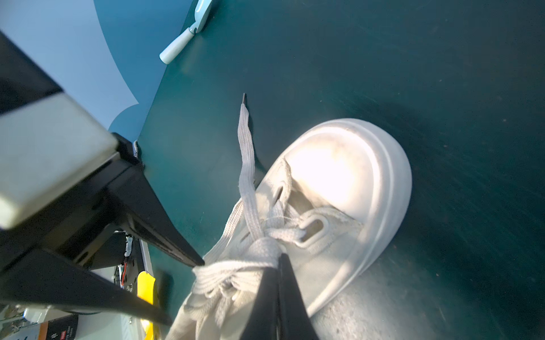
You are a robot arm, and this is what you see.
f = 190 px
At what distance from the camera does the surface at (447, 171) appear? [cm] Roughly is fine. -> The camera is 12 centimetres from the surface at (447, 171).
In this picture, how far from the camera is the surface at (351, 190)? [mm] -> 109 millimetres or so.
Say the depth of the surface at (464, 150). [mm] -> The depth is 117 millimetres.
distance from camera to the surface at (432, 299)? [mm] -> Roughly 113 millimetres from the viewpoint.
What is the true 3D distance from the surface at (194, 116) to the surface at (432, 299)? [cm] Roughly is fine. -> approx 37 centimetres
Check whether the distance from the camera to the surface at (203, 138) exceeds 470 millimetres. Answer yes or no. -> no
